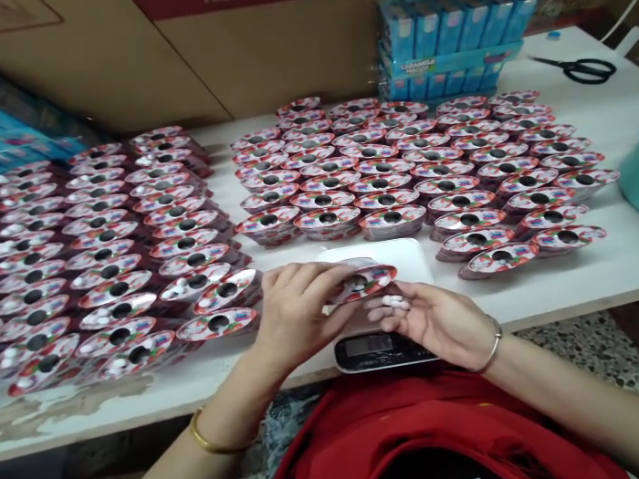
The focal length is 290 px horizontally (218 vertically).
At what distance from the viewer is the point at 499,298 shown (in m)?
0.34

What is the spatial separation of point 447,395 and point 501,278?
7.74 inches

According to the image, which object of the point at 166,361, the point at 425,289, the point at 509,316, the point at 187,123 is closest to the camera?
the point at 425,289

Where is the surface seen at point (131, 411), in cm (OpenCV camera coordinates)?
(-22.3, 27.8, 40.7)

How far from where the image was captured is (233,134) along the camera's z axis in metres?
0.61

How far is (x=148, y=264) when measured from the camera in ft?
1.47

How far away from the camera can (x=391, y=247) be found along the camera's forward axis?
14.66 inches

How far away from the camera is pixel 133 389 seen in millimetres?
416

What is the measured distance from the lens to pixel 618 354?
764 mm

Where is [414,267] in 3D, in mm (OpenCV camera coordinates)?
(124, 49, 352)

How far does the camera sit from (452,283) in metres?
0.36

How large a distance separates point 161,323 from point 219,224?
180 mm

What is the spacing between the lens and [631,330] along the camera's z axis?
752 millimetres

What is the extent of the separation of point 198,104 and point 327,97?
0.24 metres

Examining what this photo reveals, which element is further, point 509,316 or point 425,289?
point 509,316

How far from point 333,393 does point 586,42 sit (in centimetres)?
100.2

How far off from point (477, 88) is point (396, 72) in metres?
0.17

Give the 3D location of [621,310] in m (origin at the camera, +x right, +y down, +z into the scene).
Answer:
(0.965, 0.306, 0.755)

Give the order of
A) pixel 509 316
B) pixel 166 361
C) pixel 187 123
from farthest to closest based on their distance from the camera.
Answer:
pixel 187 123, pixel 166 361, pixel 509 316

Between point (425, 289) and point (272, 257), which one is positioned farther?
point (272, 257)

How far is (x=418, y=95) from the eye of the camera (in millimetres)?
480

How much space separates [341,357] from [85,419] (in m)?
0.34

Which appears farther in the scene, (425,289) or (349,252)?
(349,252)
